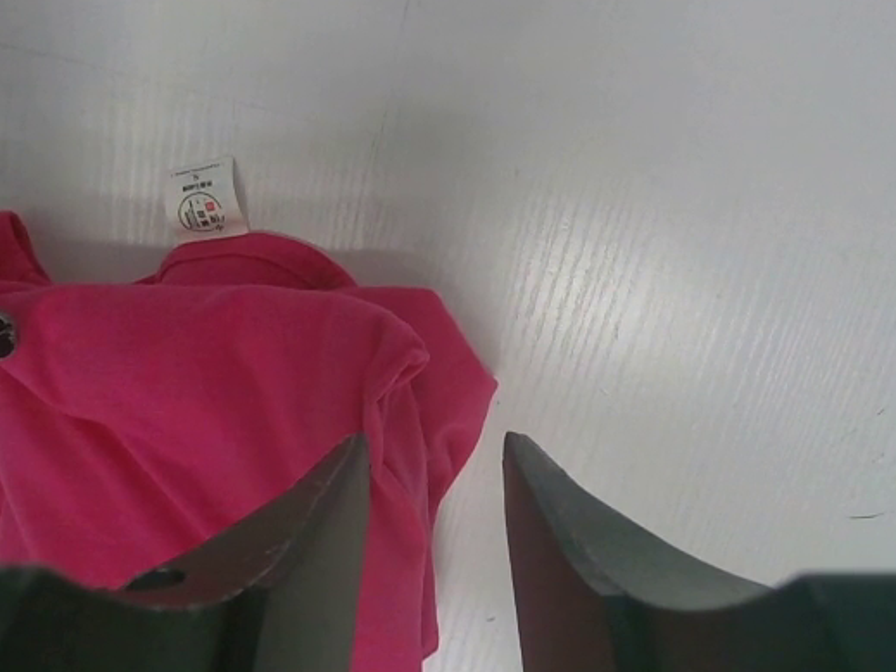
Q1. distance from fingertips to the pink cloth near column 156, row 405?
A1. The pink cloth near column 156, row 405 is located 3.9 inches from the end effector's fingertips.

